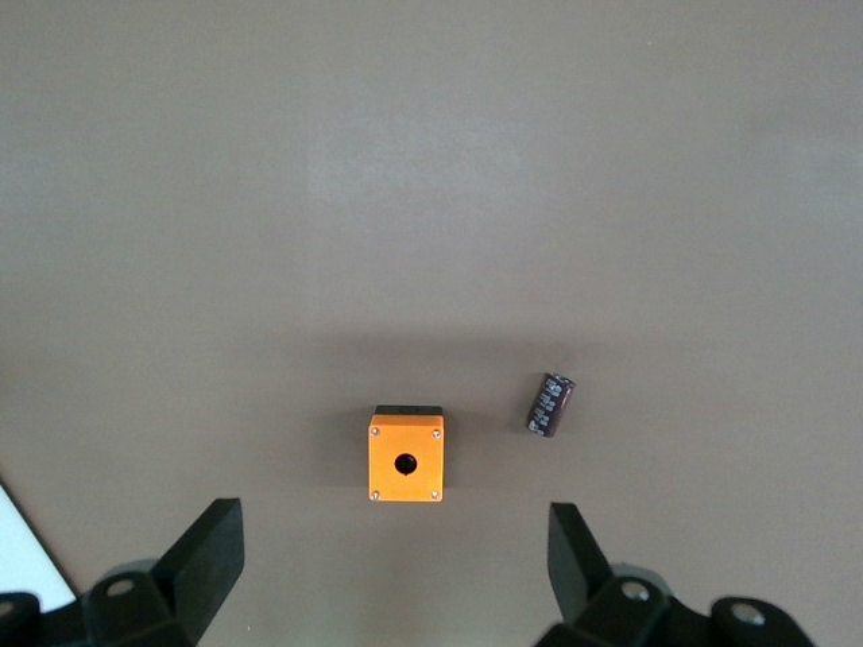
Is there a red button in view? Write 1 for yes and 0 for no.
0
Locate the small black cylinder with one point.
(x=549, y=405)
